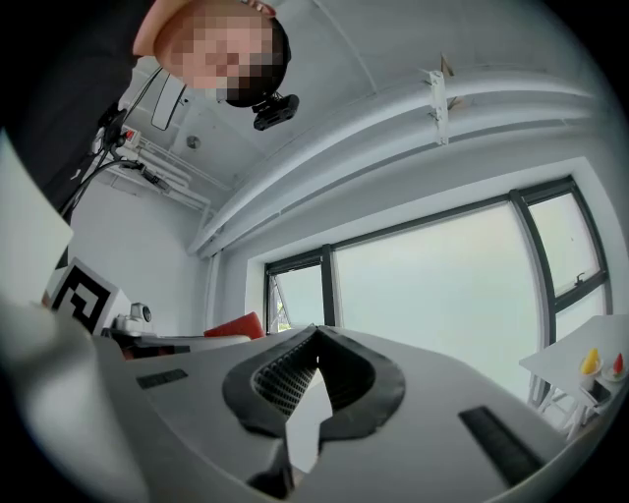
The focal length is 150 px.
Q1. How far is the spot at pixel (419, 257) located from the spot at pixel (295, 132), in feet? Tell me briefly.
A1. Close to 6ft.

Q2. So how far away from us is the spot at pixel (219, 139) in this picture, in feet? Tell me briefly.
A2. Approximately 5ft.

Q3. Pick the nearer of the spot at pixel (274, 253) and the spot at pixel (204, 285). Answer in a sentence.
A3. The spot at pixel (274, 253) is in front.

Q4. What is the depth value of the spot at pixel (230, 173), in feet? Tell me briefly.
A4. Around 7ft.

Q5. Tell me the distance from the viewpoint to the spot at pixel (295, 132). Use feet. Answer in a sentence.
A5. It's about 5ft away.

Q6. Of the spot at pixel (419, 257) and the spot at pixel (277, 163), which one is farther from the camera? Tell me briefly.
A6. The spot at pixel (419, 257), I'd say.

